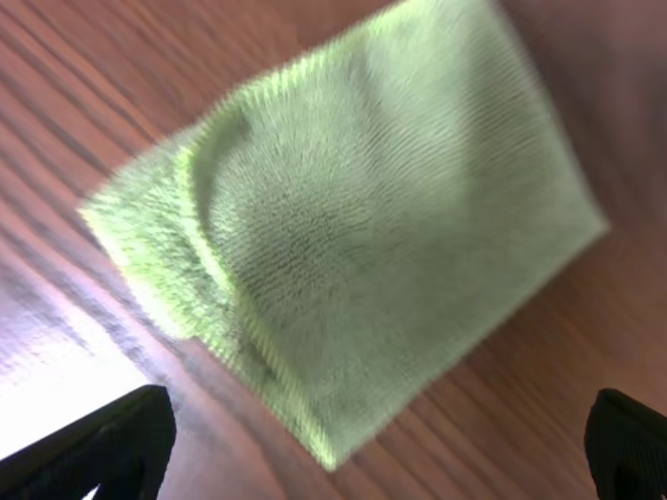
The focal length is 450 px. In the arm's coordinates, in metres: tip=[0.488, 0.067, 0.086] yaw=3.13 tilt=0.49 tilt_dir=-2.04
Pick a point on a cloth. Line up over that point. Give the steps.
Cloth: pixel (334, 231)
Going straight down, the gripper lands at: (336, 350)
Gap right in the picture: about -0.001 m
Gap up in the picture: about 0.038 m
Picture right, in the arm's axes = (cos(yaw), sin(yaw)) = (cos(3.13), sin(3.13)) = (-1.000, 0.012)
Picture up, in the arm's axes = (-sin(yaw), cos(yaw)) = (-0.012, -1.000)
Move = gap right * picture right + gap up * picture up = -0.001 * (-1.000, 0.012) + 0.038 * (-0.012, -1.000) = (0.001, -0.038) m
Goal = tip + move = (0.488, 0.067) + (0.001, -0.038) = (0.489, 0.029) m
Distance to move = sqrt(0.001^2 + (-0.038)^2) = 0.038 m
Lined up before the move (within 0.02 m)? 0.038 >= 0.02, so no
